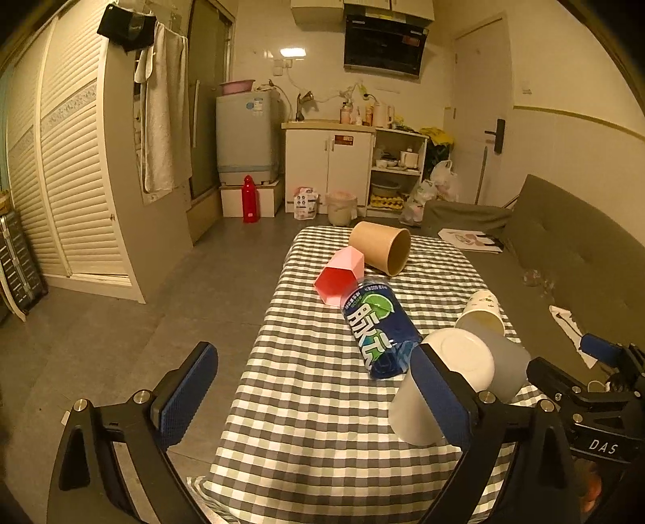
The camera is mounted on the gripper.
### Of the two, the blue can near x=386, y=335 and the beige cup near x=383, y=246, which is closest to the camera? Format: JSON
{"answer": "blue can"}

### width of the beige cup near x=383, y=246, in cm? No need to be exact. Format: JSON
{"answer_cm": 7}

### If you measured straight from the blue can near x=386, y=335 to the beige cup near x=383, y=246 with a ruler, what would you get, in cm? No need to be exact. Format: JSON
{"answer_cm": 20}

